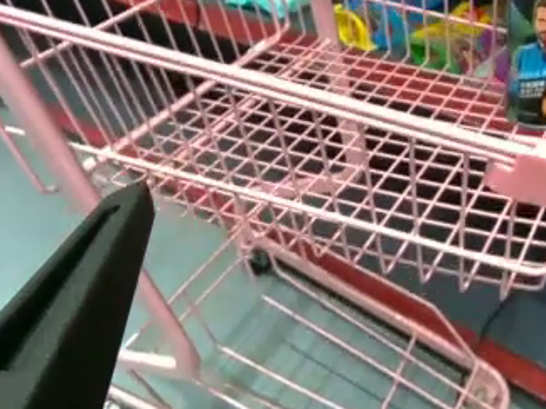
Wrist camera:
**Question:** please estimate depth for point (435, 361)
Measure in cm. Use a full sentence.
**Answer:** Seen from the camera, point (435, 361) lies at a depth of 93.8 centimeters.

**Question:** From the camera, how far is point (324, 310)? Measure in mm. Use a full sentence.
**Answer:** Point (324, 310) appears at a camera distance of 1056 millimeters.

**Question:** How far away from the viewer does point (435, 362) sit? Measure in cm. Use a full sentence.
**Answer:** The depth of point (435, 362) is 93.6 centimeters.

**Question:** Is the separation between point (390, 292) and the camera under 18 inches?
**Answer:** No

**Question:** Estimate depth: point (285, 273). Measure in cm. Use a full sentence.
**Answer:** In this image, the depth of point (285, 273) is roughly 110.8 centimeters.

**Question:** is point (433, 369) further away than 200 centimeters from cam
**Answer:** No

